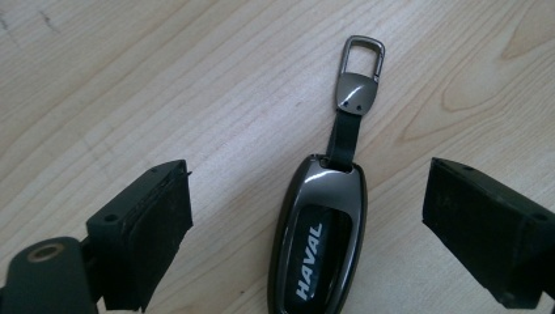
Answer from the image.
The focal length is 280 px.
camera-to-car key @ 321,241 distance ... 5.4 inches.
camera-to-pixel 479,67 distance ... 5.9 inches.
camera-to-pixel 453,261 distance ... 5.8 inches.
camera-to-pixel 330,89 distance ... 6.0 inches.
